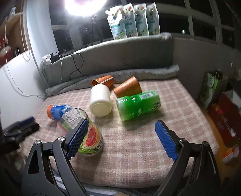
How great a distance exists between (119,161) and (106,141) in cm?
6.4

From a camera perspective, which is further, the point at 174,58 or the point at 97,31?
the point at 97,31

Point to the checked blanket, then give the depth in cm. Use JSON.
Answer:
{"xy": [135, 143], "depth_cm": 19.6}

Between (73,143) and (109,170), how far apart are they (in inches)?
5.67

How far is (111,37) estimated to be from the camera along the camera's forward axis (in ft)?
3.313

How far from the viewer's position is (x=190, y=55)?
0.358 meters

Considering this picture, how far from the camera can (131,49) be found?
0.382m

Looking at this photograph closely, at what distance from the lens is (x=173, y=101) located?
27.7cm

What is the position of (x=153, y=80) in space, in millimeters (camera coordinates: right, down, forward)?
(146, -65, 396)

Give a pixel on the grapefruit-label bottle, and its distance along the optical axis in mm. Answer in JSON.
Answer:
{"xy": [93, 135], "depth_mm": 172}

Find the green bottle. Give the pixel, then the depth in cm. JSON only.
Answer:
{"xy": [138, 104], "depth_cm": 23.2}

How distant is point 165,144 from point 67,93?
527 mm

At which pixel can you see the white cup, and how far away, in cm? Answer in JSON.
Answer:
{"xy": [101, 101], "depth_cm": 25.5}

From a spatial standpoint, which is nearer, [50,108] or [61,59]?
[50,108]

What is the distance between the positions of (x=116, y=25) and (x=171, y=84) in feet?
1.378

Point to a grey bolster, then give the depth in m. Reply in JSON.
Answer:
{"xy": [120, 60], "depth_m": 0.420}

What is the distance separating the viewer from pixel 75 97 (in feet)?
1.372

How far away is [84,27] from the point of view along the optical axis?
2.983 feet

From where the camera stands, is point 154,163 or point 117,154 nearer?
point 154,163

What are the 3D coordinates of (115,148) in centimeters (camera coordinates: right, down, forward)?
(-1.3, 12.7, 19.5)

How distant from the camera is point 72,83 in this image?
0.478 metres

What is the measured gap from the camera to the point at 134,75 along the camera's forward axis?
16.00 inches
